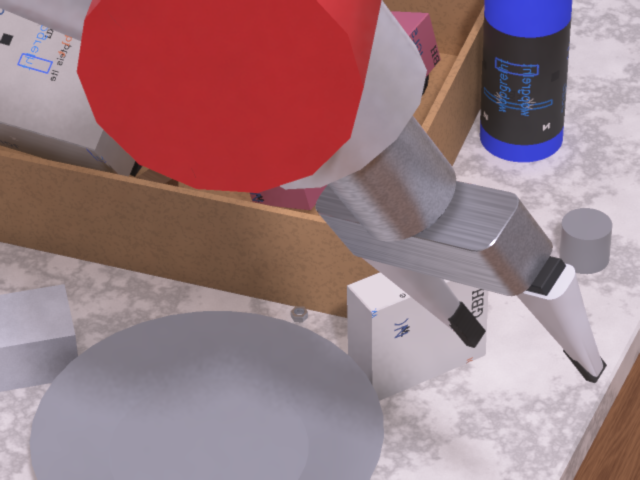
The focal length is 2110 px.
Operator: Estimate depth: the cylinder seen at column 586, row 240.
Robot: about 1.35 m
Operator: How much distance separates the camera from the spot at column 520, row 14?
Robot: about 1.38 m
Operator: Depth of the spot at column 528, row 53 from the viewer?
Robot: about 1.40 m
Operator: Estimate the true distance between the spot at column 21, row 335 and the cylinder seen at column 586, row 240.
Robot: about 0.36 m
